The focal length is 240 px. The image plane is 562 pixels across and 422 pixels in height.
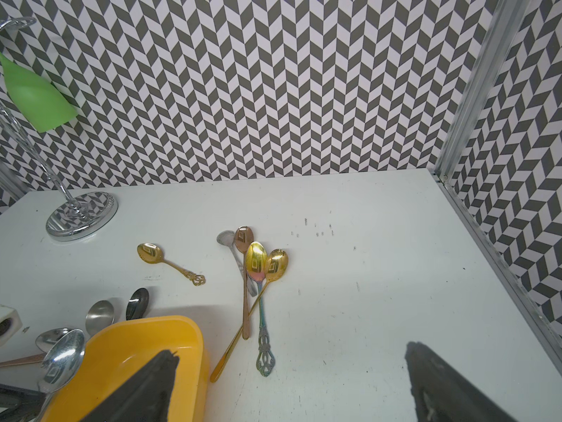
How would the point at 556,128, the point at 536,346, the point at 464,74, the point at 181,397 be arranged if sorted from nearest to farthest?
the point at 181,397, the point at 536,346, the point at 556,128, the point at 464,74

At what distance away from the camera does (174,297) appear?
0.402 metres

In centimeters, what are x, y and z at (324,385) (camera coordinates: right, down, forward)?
(5.7, 21.4, 30.1)

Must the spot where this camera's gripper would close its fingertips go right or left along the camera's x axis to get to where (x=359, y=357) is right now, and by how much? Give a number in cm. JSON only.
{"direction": "right", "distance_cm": 10.9}

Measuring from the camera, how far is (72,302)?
0.407m

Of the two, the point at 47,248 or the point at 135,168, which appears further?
the point at 135,168

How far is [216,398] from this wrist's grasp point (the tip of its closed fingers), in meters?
0.280

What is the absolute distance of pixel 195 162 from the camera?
623 mm

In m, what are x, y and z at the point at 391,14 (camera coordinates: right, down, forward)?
(0.197, -0.327, 0.436)

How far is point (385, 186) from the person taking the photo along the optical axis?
581 millimetres

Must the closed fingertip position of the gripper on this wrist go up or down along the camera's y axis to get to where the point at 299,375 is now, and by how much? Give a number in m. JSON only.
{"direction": "down", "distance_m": 0.153}

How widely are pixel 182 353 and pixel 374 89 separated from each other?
1.902 ft

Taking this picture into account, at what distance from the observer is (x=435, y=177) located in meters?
0.604

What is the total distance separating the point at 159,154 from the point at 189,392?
20.14 inches

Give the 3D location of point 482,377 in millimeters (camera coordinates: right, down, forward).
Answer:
(262, 202, 300)

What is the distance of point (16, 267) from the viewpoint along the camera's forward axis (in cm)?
47.5

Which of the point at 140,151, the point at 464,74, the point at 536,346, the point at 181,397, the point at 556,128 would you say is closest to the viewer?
the point at 181,397

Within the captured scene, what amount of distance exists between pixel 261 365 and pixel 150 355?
16.3cm

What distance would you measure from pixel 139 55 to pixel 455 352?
0.716m

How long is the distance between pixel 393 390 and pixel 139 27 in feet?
2.244

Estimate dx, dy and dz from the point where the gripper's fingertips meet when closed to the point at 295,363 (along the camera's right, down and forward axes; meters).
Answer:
(0.020, 0.144, 0.228)

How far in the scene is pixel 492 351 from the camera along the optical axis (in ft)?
1.045

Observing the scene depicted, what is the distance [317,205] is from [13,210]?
0.798 metres

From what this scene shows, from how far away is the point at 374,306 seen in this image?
37.3cm

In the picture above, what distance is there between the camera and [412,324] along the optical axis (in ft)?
1.151

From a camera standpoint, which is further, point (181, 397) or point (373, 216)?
point (373, 216)

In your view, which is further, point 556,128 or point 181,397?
point 556,128
